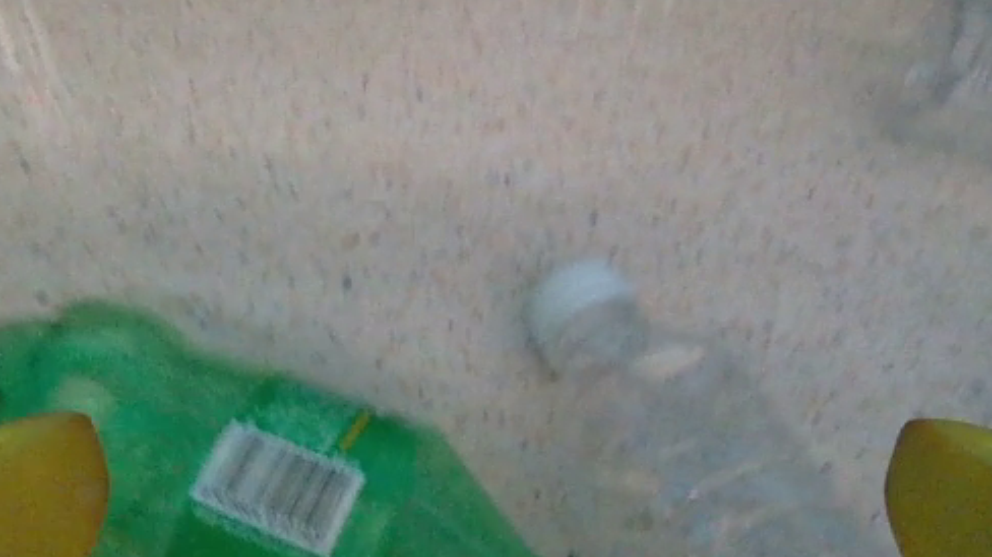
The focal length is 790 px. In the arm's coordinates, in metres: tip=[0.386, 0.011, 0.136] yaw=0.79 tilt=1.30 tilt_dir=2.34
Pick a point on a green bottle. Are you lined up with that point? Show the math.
Green bottle: at (421, 549)
Going straight down, the gripper lands: below the picture
Gap right in the picture ≈ -0.008 m
Gap up in the picture ≈ 0.021 m
Picture right, in the arm's axes = (cos(yaw), sin(yaw)) = (cos(0.79), sin(0.79)) = (0.704, 0.710)
Picture up, in the arm's axes = (-sin(yaw), cos(yaw)) = (-0.710, 0.704)
Move = gap right × picture right + gap up × picture up = -0.008 × (0.704, 0.710) + 0.021 × (-0.710, 0.704) = (-0.021, 0.009) m
Goal = tip + move = (0.386, 0.011) + (-0.021, 0.009) = (0.365, 0.020) m
Length of the move = √((-0.021)² + 0.009²) = 0.023 m
Lined up (within 0.02 m)? 0.023 ≥ 0.02, so no
